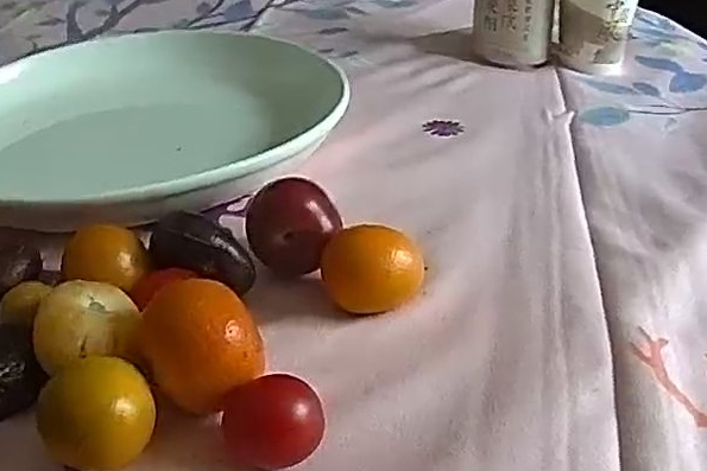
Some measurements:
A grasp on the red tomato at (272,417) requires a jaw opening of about 3.1 cm.
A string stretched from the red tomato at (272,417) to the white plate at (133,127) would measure 26.9 cm.
